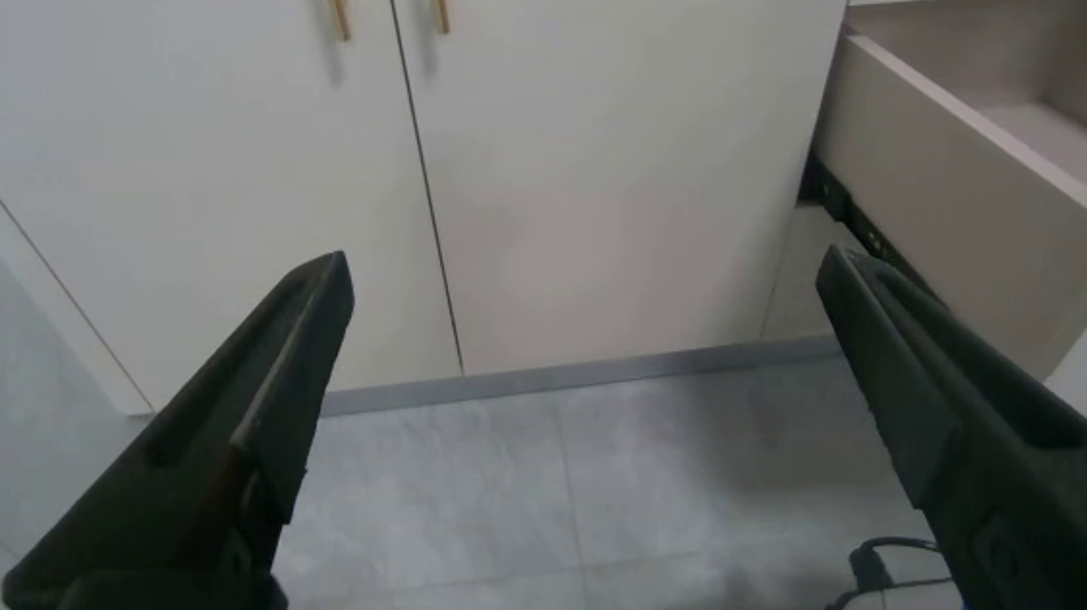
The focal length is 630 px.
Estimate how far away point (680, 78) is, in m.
0.61
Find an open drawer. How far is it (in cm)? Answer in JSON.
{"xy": [972, 174], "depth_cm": 48.1}
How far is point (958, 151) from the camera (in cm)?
49.4
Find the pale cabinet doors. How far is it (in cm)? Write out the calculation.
Pixel: (601, 138)
Opposite edges: (425, 159), (802, 159)
Span in the image = 802 - 425 = 377 px
Actual span ≈ 40.3 cm
Depth = focal length * actual span / span in the image = 630 * 40.3 / 377 = 67.3 cm
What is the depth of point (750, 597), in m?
0.75
